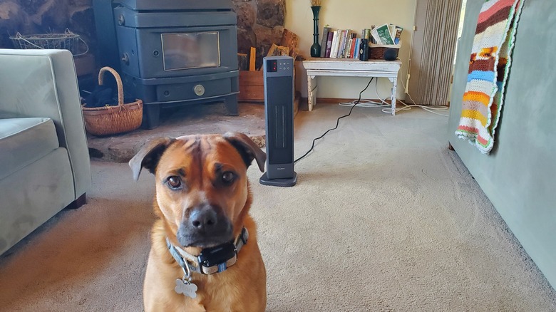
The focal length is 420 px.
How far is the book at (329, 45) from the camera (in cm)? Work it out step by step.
Edges: (331, 30), (327, 57)
True span ≈ 24.6 cm
Span in the image = √((331 - 327)² + (57 - 30)²) = 27 px
Depth = focal length × true span / span in the image = 420 × 24.6 / 27 = 382.7 cm
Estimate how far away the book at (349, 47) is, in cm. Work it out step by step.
Edges: (350, 33), (349, 58)
True span ≈ 22.2 cm
Span in the image = √((350 - 349)² + (58 - 33)²) = 25 px
Depth = focal length × true span / span in the image = 420 × 22.2 / 25 = 373.0 cm
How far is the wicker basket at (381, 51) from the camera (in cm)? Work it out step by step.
Edges: (368, 52), (399, 52)
True span ≈ 26.4 cm
Span in the image = 399 - 368 = 31 px
Depth = focal length × true span / span in the image = 420 × 26.4 / 31 = 357.7 cm
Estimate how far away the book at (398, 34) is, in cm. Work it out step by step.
Edges: (400, 26), (395, 44)
True span ≈ 15.9 cm
Span in the image = √((400 - 395)² + (44 - 26)²) = 19 px
Depth = focal length × true span / span in the image = 420 × 15.9 / 19 = 351.5 cm
